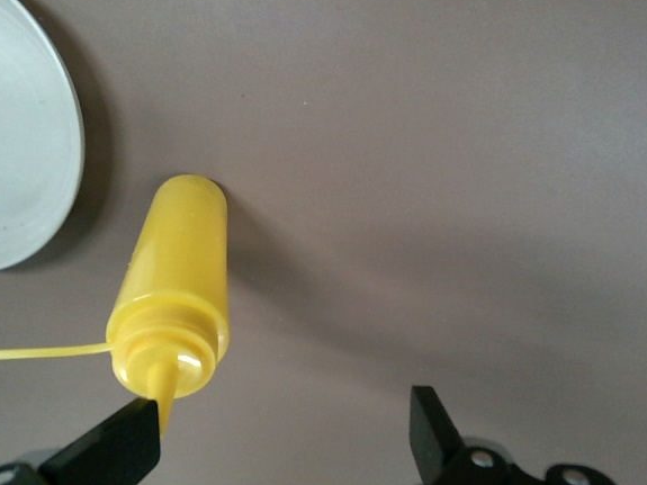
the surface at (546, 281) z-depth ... 29.6 cm
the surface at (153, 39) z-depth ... 26.7 cm
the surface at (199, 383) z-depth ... 16.0 cm
